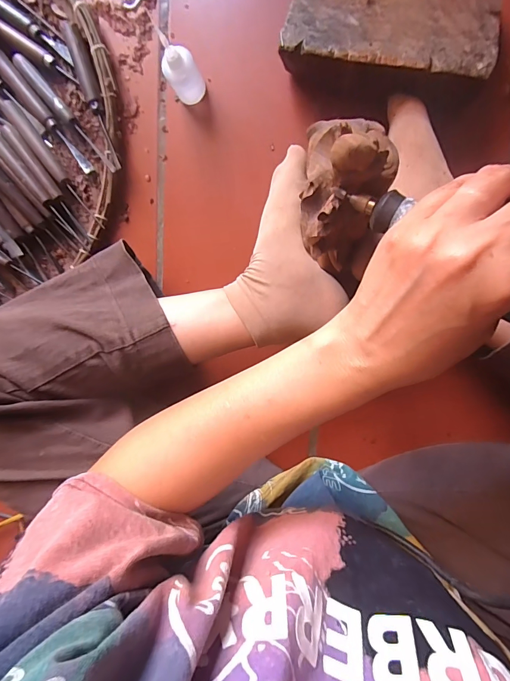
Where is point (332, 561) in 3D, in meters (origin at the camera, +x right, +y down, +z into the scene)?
(0.052, 0.148, 0.239)

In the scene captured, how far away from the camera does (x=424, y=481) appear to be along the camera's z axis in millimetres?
365

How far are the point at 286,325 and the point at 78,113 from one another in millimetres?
388

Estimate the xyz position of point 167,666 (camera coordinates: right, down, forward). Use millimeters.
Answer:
(-37, 139, 153)

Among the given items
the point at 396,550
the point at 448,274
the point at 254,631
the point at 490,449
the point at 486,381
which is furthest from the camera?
the point at 486,381

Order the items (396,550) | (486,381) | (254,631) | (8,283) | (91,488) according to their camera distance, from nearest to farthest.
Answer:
(254,631) < (91,488) < (396,550) < (486,381) < (8,283)

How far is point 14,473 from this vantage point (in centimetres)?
34.6

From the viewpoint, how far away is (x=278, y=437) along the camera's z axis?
22.4 centimetres

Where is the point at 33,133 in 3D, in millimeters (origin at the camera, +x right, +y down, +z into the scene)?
(-282, -263, 455)

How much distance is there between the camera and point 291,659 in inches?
6.94

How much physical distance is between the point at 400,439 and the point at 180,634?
1.223 feet

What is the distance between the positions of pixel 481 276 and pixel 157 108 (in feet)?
1.482

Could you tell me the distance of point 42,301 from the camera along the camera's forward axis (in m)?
0.406

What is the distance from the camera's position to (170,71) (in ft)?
1.274

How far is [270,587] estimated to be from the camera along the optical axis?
211mm

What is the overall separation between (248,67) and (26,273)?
0.388 metres

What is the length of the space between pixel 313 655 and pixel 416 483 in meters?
0.221

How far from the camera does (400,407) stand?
1.518ft

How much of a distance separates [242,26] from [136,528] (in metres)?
0.530

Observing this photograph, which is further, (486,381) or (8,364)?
(486,381)

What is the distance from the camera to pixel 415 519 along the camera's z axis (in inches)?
13.54

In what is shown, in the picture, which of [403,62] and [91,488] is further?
[403,62]
